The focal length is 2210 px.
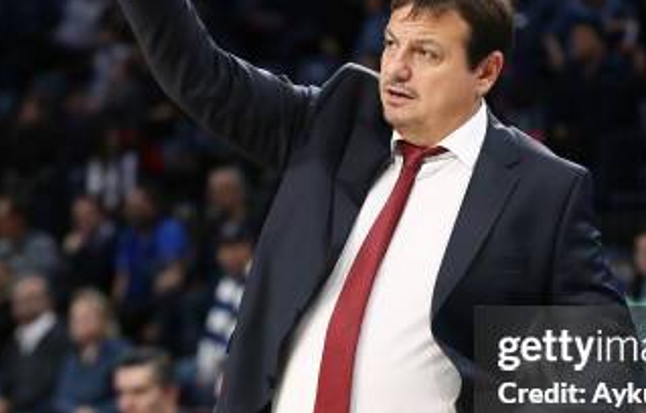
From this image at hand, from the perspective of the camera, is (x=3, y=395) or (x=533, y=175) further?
(x=3, y=395)

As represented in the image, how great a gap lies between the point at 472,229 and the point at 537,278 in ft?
0.46

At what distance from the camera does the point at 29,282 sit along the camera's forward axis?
39.9 feet

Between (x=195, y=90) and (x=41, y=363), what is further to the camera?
(x=41, y=363)

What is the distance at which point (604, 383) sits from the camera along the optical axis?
3727 mm

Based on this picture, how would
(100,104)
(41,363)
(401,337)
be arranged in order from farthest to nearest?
(100,104)
(41,363)
(401,337)

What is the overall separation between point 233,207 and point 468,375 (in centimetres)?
879

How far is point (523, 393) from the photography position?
3708 millimetres

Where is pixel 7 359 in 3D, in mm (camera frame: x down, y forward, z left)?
(845, 12219, 1745)

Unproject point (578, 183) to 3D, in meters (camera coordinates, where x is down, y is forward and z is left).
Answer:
(-0.04, 3.80, -0.44)

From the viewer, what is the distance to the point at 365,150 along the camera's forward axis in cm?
384

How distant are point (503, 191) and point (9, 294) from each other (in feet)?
32.3

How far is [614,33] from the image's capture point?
12712 mm

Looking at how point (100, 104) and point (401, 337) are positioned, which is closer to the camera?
point (401, 337)

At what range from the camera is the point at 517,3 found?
3.89 m

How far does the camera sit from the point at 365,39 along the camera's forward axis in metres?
14.4

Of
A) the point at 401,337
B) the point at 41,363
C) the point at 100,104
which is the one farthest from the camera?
the point at 100,104

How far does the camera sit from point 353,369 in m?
3.68

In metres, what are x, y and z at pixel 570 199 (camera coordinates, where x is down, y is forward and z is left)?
(-0.01, 3.77, -0.42)

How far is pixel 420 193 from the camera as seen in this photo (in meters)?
3.80

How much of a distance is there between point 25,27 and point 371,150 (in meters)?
16.2

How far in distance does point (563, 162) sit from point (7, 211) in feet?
34.6

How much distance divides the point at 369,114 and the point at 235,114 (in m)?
0.25
